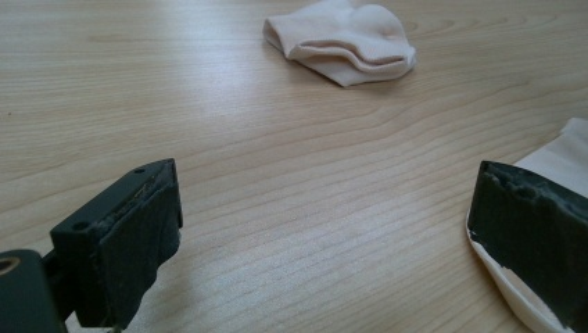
Input: What's the range from the camera to point (419, 161) in mm? Just the number.
Output: 163
Input: Estimate the distance from the camera to point (413, 297). Answer in mm. Just the number.
Output: 116
Input: How far away does point (74, 107) sit from the point where this was shot in mm? Just the number.
Output: 141
Input: Find how much deeper point (229, 96) is than point (228, 160) in this image. Answer in mm. Just the number.
Output: 27
